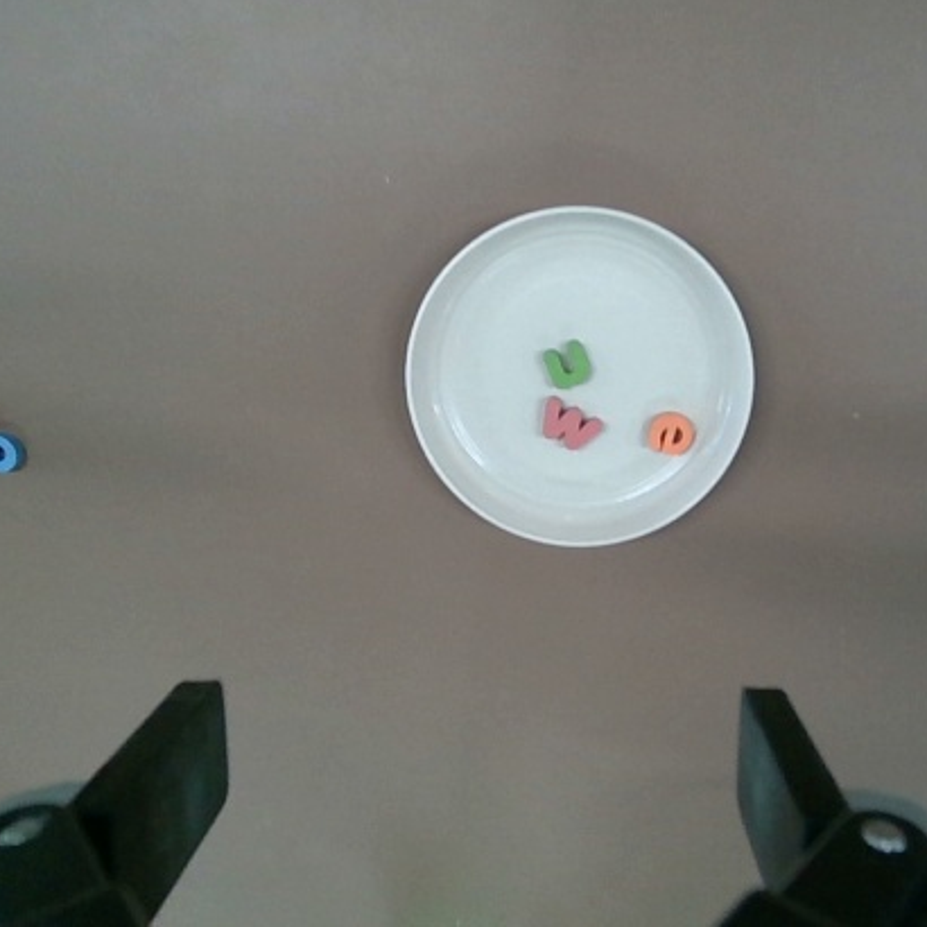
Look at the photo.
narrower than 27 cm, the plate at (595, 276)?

yes

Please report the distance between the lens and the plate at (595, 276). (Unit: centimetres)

50.4 cm

